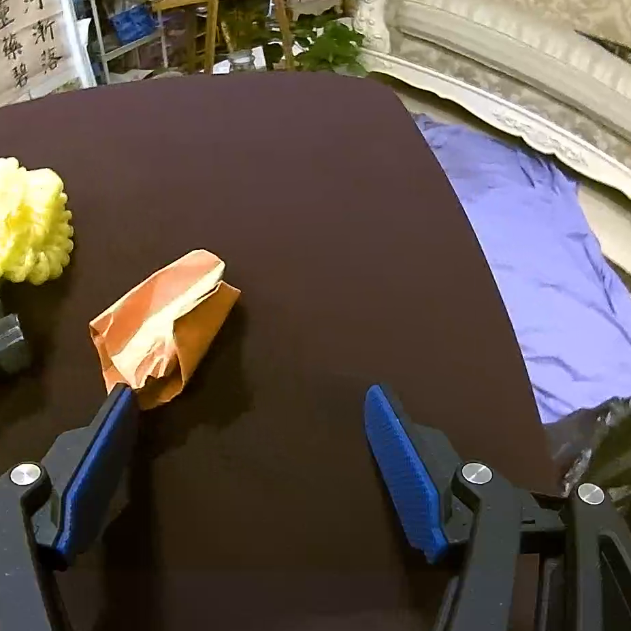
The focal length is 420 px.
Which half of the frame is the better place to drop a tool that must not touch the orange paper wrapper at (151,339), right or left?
right
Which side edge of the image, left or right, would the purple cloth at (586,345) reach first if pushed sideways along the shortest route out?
right
